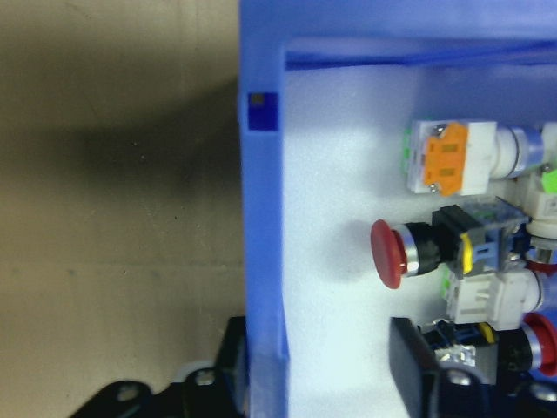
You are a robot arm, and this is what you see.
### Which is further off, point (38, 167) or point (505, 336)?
point (38, 167)

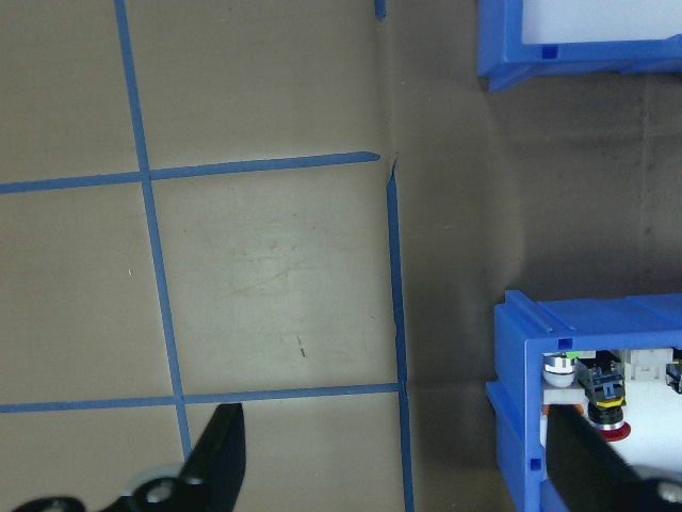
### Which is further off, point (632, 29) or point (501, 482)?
point (501, 482)

